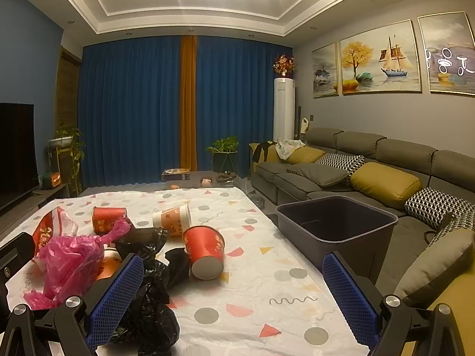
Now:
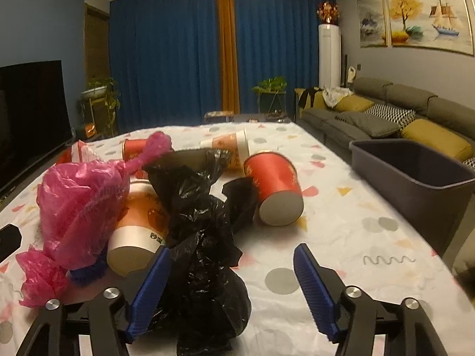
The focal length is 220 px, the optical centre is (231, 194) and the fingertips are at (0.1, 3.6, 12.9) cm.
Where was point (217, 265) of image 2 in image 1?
[157, 302]
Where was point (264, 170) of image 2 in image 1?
[195, 240]
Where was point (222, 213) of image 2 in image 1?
[158, 273]
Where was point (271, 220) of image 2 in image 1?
[200, 276]
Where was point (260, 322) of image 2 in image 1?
[189, 339]
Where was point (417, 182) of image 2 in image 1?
[321, 240]
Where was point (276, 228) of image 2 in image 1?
[205, 281]
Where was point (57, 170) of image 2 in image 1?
[57, 241]
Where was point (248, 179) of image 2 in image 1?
[182, 249]
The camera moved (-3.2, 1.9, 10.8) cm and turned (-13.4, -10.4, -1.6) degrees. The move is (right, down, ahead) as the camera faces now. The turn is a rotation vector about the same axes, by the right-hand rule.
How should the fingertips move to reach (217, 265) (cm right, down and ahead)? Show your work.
Match in image 1: (157, 302)
Lens distortion: too large to triangulate
Depth by eye: about 12.3 cm
Right of the camera = (x - centre x) * depth / focal length = (217 - 231) * 12.3 / 220 = -0.8 cm
Down from the camera = (y - centre y) * depth / focal length = (265 - 194) * 12.3 / 220 = 4.0 cm
Offset = (right, down, depth) - fingertips = (-0.8, 4.0, 12.3) - (0.1, 3.6, 12.9) = (-0.9, 0.4, -0.6) cm
Between the fingers? yes
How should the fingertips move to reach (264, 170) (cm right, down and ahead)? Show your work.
Match in image 1: (195, 240)
Lens distortion: small
Corrected for the turn = (195, 240) rotated by (13.4, 10.4, 1.6) degrees = (235, 187)
Disparity in x = 235 - 264 = -29 px
Pixels from centre = 235 - 231 = 4 px
Depth = (focal length * move right - pixels from centre * move ahead) / disparity = (220 * (-3.2) - 4 * 10.8) / (-29) = (-704 - 43.2) / (-29) = -747.2 / (-29) = 25.8 cm
Right of the camera: about 4.0 cm
Down from the camera: about -2.9 cm
Offset = (right, down, depth) - fingertips = (4.0, -2.9, 25.8) - (0.1, 3.6, 12.9) = (3.9, -6.5, 12.9) cm
Between the fingers? no
